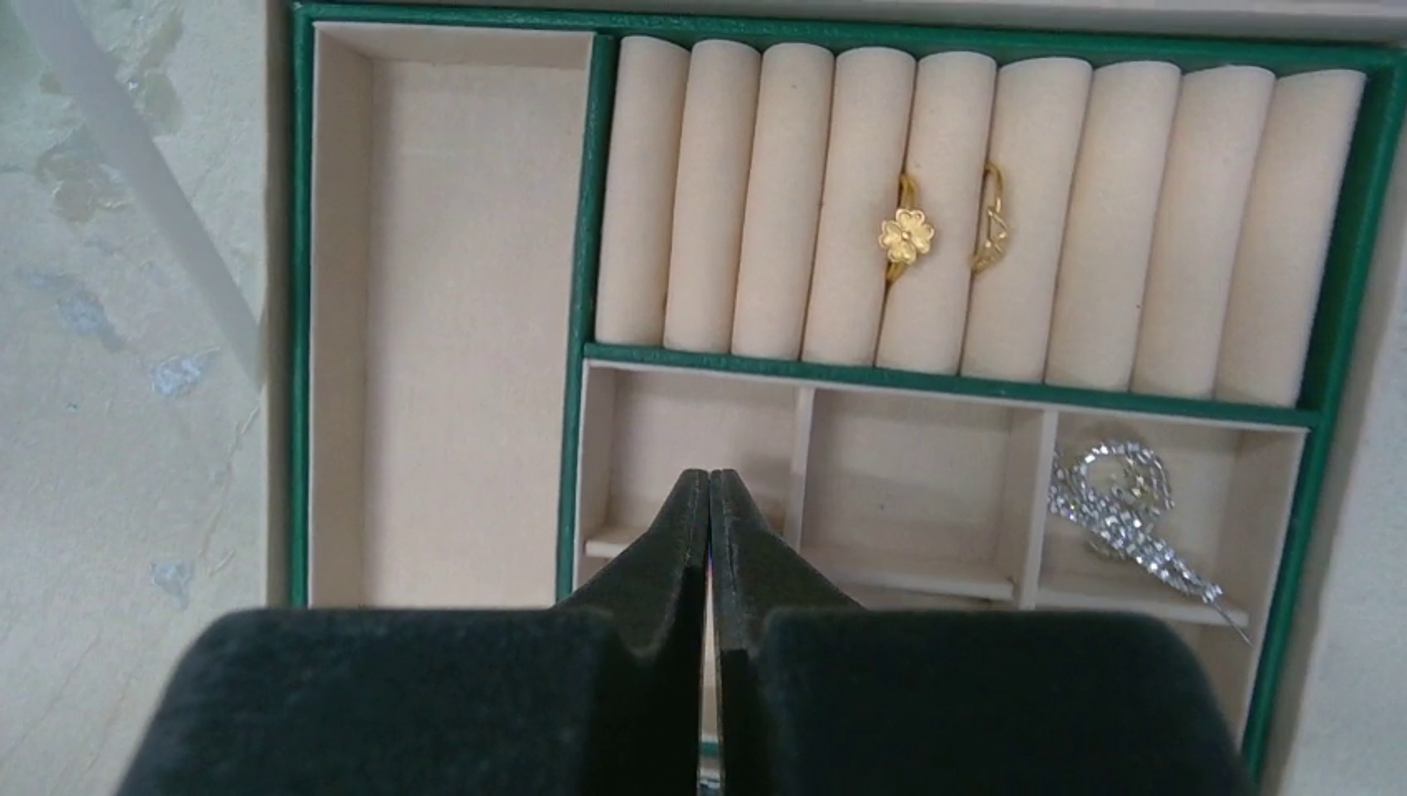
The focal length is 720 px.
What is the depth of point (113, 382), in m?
0.234
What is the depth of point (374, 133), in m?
0.168
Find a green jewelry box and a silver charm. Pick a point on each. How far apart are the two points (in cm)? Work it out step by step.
Green jewelry box: pixel (500, 431), depth ≈ 17.4 cm
Silver charm: pixel (1115, 513), depth ≈ 15.4 cm
Gap in the image plane ≈ 13.9 cm
Depth gap = 17.4 - 15.4 = 2.0 cm
Distance = √(gap in the image plane² + depth gap²) = √(13.9² + 2.0²) = 14.0 cm
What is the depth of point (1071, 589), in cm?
15.2
